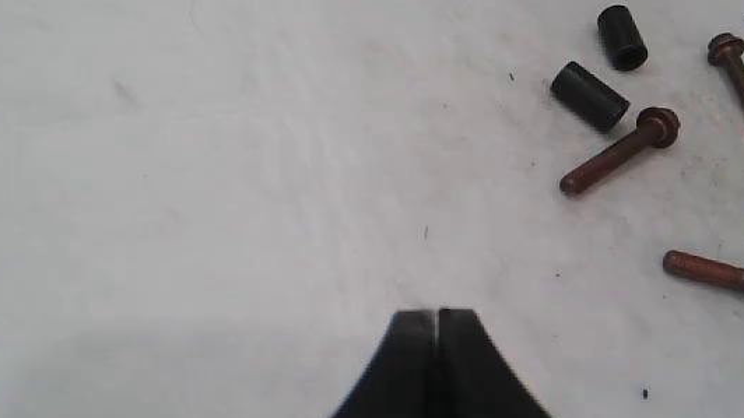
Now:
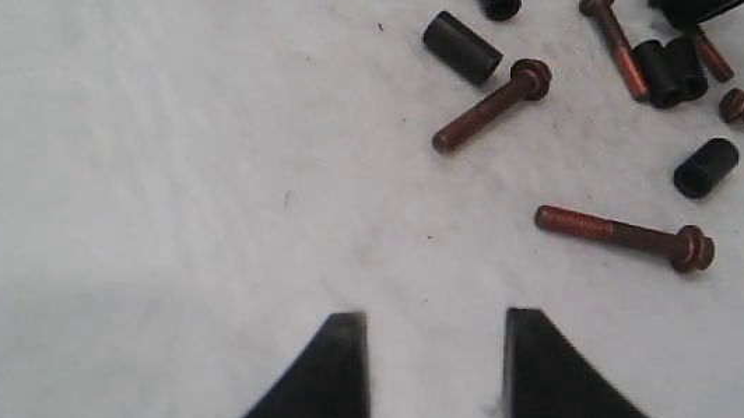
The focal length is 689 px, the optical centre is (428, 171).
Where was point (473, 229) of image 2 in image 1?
[600, 270]
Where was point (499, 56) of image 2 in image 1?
[626, 105]
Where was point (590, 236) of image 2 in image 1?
[721, 284]
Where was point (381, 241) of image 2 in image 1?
[511, 276]
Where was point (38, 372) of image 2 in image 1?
[219, 372]
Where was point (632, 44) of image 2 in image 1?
out of view
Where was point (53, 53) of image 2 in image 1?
[233, 99]
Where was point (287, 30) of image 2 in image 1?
[426, 79]
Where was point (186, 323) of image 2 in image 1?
[339, 339]
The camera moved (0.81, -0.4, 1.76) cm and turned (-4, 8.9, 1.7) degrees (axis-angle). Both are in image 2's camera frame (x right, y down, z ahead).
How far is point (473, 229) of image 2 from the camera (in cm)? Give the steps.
Match in image 1: (600, 270)
Lens distortion: small
Corrected for the turn = (600, 270) rotated by (4, -8.9, -1.7) degrees = (491, 216)
Parallax in x = 491 - 473 = 18 px
Pixels from centre = 491 - 428 = 63 px
Depth = (focal length · move right - pixels from centre · move ahead) / parallax = (689 · 0.81 - 63 · 1.76) / 18 = (558.09 - 110.88) / 18 = 447.21 / 18 = 24.8 cm
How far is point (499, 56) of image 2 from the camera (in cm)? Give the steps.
Match in image 1: (626, 105)
Lens distortion: small
Corrected for the turn = (626, 105) rotated by (4, -8.9, -1.7) degrees = (513, 55)
Parallax in x = 513 - 499 = 14 px
Pixels from centre = 513 - 428 = 85 px
Depth = (focal length · move right - pixels from centre · move ahead) / parallax = (689 · 0.81 - 85 · 1.76) / 14 = (558.09 - 149.6) / 14 = 408.49 / 14 = 29.2 cm
